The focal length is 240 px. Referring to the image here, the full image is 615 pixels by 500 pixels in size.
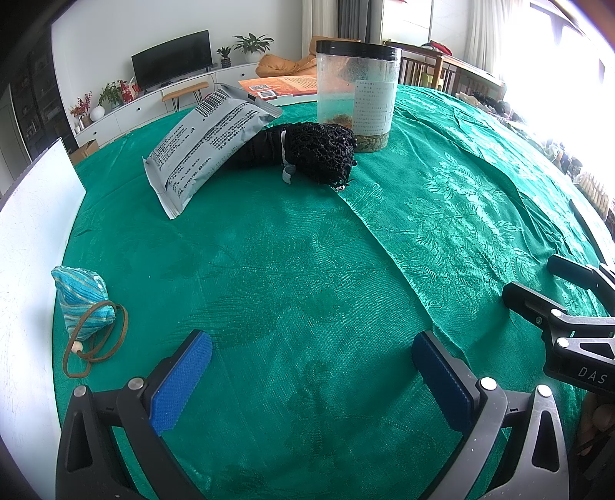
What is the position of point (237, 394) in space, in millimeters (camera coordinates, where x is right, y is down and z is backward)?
(-34, 61, -96)

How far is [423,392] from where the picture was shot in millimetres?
95

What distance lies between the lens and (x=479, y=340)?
0.352 feet

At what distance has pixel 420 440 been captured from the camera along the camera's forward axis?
3.15 inches

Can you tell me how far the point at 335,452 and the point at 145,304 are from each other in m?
0.135

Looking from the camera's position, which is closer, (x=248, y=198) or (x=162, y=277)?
(x=162, y=277)

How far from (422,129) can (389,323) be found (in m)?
0.300

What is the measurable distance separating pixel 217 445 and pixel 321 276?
0.107m

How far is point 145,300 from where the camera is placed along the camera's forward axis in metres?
0.123

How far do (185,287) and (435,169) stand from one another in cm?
24.7

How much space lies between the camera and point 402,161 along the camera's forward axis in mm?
215

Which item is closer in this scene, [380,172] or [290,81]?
[380,172]

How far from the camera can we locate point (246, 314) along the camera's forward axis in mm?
121

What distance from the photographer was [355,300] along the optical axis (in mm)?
126

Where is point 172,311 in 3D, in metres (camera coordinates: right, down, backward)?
(-0.081, 0.028, -0.120)

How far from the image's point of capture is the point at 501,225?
16.6 centimetres

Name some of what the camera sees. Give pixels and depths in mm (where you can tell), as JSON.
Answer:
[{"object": "clear jar", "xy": [356, 92]}, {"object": "teal drawstring pouch", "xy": [83, 300]}, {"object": "white board", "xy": [31, 239]}, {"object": "black knit pouch", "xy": [319, 150], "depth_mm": 162}, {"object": "grey packet", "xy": [208, 150], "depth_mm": 163}]

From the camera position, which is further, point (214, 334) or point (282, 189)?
point (282, 189)
